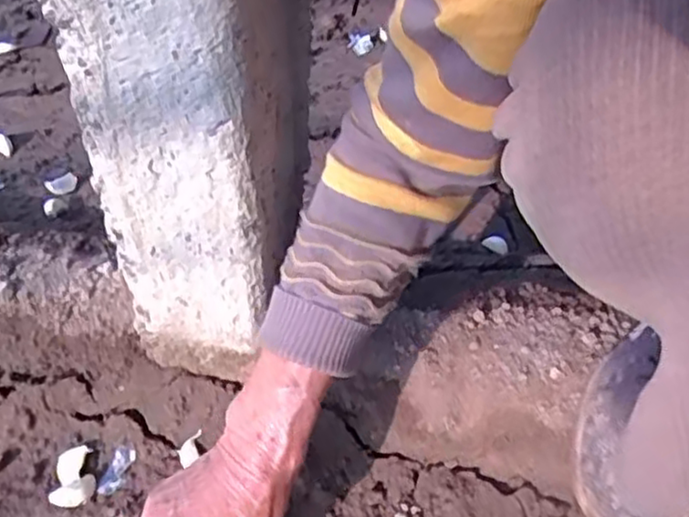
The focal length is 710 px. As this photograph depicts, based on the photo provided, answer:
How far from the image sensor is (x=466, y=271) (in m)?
0.702

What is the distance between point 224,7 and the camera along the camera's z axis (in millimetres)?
339

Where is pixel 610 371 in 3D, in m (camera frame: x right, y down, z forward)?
(0.191, 0.081, 0.519)

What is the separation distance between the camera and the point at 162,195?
43.3 cm

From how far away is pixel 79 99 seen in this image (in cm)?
39.3

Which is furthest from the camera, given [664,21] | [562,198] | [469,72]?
[469,72]

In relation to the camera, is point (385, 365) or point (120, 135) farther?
point (385, 365)

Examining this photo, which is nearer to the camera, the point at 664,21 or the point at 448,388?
the point at 664,21

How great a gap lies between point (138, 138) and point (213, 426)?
26.3 cm

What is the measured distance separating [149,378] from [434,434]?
233 millimetres

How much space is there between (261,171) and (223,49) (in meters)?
0.097

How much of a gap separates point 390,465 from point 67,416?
26.9 centimetres

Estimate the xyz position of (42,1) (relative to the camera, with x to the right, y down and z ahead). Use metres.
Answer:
(-0.150, -0.128, 0.347)

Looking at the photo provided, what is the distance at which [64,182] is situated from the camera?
0.864 meters

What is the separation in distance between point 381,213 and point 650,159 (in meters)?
0.241

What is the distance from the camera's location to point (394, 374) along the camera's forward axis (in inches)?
21.79

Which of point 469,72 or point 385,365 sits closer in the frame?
point 469,72

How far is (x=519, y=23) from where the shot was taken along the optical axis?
26.3cm

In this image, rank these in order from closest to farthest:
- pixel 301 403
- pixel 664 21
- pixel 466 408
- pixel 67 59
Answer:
pixel 664 21 < pixel 67 59 < pixel 301 403 < pixel 466 408

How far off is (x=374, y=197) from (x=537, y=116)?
20.4cm

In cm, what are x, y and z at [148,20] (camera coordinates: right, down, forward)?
(-9.7, -11.7, 34.5)

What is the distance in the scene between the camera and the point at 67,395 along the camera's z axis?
581 millimetres

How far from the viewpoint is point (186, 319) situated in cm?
52.2
